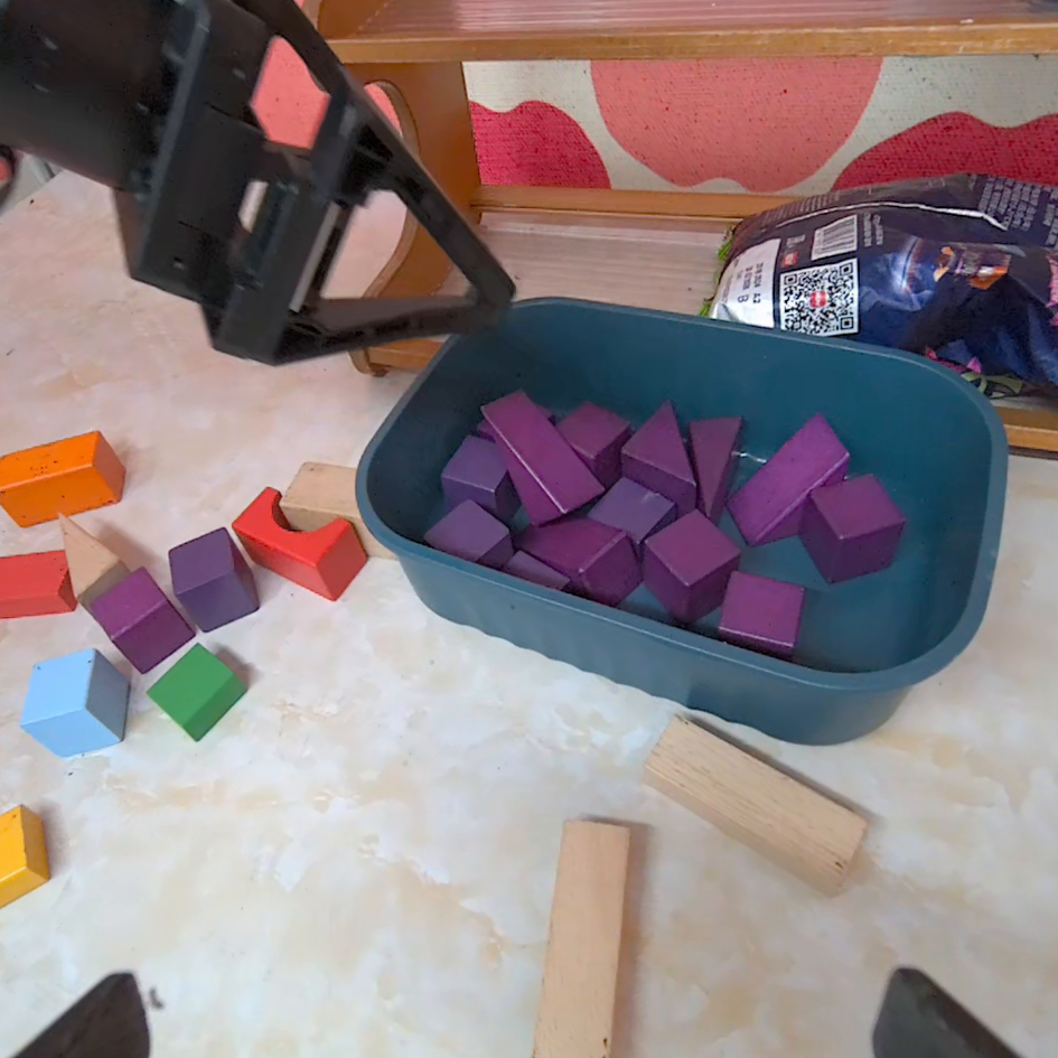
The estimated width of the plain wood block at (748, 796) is 1 inch.
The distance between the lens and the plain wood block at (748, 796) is 11 inches.
